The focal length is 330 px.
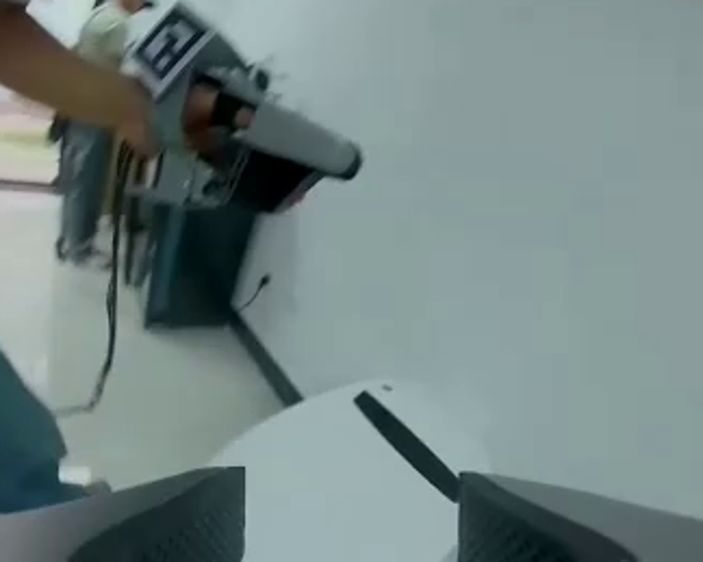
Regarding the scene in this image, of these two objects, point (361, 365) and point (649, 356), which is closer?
point (649, 356)

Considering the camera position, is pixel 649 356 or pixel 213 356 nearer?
pixel 649 356

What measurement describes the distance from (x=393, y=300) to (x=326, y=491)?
1.849ft

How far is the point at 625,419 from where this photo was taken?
1.632ft

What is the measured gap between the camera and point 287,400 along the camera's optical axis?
4.120ft

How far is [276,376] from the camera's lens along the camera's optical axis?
4.312 feet

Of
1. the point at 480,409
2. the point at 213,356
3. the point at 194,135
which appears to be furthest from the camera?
the point at 213,356

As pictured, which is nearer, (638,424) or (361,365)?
(638,424)

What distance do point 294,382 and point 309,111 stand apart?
109.2cm

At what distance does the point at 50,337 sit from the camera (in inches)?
41.48

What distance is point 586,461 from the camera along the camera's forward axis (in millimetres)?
534

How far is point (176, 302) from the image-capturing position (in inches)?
54.80

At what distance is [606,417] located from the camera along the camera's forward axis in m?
0.524

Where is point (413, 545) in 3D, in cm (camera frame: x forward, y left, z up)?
(41.5, -9.9, -41.5)

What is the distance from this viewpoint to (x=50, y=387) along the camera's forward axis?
85.7cm

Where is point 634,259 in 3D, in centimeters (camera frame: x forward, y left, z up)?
(52.2, -54.9, 5.4)

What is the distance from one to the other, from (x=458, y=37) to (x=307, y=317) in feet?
3.401

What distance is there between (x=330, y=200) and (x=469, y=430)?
857 mm

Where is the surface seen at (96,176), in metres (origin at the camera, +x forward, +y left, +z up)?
(1.556, 1.429, 0.618)

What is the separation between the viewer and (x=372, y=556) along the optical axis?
0.394 m

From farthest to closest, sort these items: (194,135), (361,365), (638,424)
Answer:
1. (361,365)
2. (638,424)
3. (194,135)

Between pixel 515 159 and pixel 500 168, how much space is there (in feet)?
0.136

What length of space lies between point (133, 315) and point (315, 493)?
4.585ft
